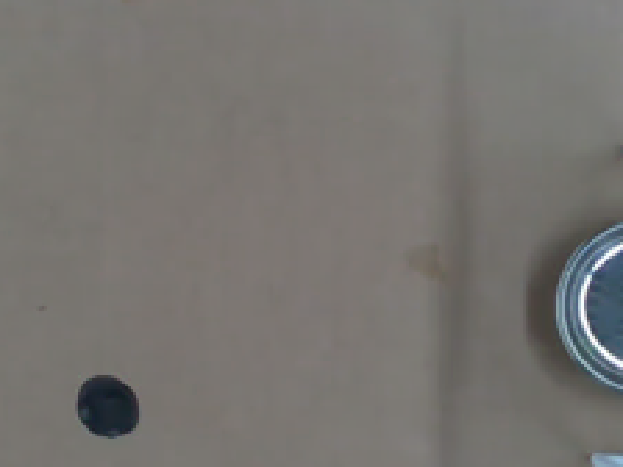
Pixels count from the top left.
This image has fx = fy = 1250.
Q1. Tell me the distance from the viewpoint to the spot at pixel (593, 410).
A1. 43.0 cm

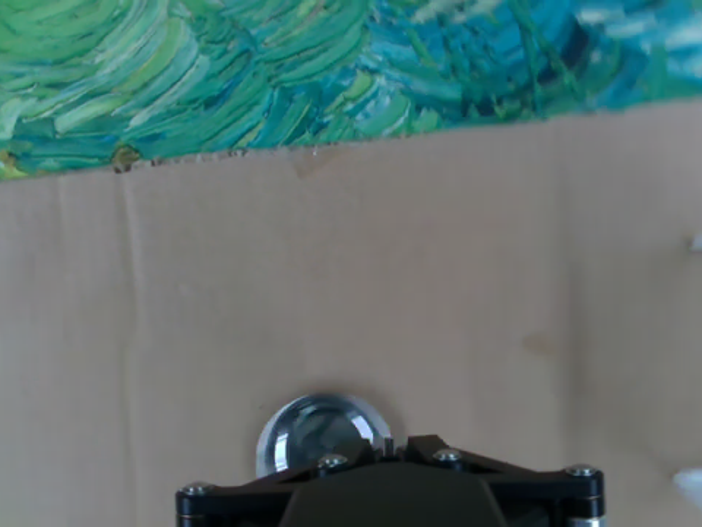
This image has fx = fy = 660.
Q2. Tell me the distance from the viewpoint to the spot at pixel (664, 309).
A2. 29.7 cm

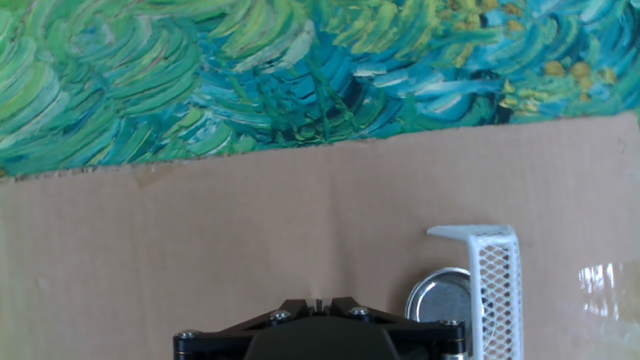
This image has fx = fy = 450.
Q3. Tell me the distance from the viewpoint to the spot at pixel (239, 20).
A3. 28.0 cm

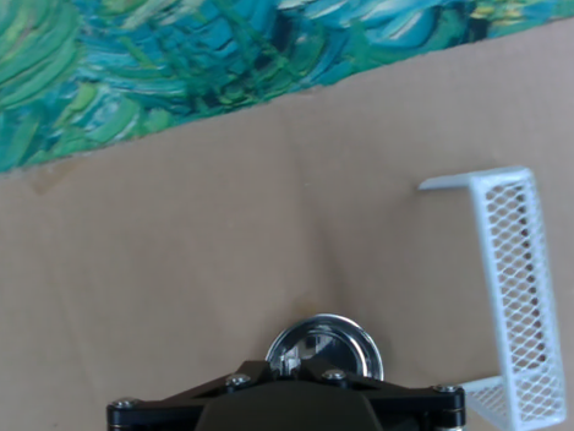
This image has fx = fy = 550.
Q4. Tell me the distance from the viewpoint to the spot at pixel (78, 185).
A4. 26.1 cm

